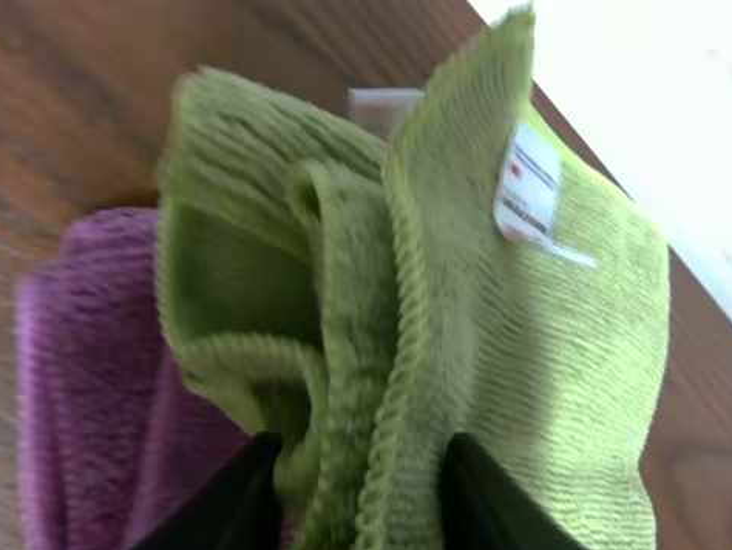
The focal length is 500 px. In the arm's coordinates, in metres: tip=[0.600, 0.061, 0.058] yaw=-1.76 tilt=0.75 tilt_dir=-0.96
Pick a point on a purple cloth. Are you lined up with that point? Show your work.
Purple cloth: pixel (127, 441)
Spot straight below the gripper: (353, 456)
Gap right in the picture ≈ -0.033 m
Gap up in the picture ≈ -0.004 m
Picture right, in the arm's axes = (cos(yaw), sin(yaw)) = (cos(-1.76), sin(-1.76)) = (-0.188, -0.982)
Picture up, in the arm's axes = (-sin(yaw), cos(yaw)) = (0.982, -0.188)
Move = gap right × picture right + gap up × picture up = -0.033 × (-0.188, -0.982) + (-0.004) × (0.982, -0.188) = (0.002, 0.033) m
Target = tip + move = (0.600, 0.061) + (0.002, 0.033) = (0.602, 0.094) m
Length of the move = √(0.002² + 0.033²) = 0.033 m
Lined up (within 0.02 m)? 0.033 ≥ 0.02, so no
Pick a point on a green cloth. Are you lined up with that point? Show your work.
Green cloth: pixel (377, 329)
Spot straight below the gripper: (353, 456)
Gap right in the picture ≈ -0.006 m (measured in the arm's xy plane; from this camera angle, the point appears right of the landing spot)
Gap up in the picture ≈ 0.025 m
Picture right, in the arm's axes = (cos(yaw), sin(yaw)) = (cos(-1.76), sin(-1.76)) = (-0.188, -0.982)
Picture up, in the arm's axes = (-sin(yaw), cos(yaw)) = (0.982, -0.188)
Move = gap right × picture right + gap up × picture up = -0.006 × (-0.188, -0.982) + 0.025 × (0.982, -0.188) = (0.026, 0.001) m
Target = tip + move = (0.600, 0.061) + (0.026, 0.001) = (0.626, 0.062) m
Length of the move = √(0.026² + 0.001²) = 0.026 m
Lined up (within 0.02 m)? 0.026 ≥ 0.02, so no
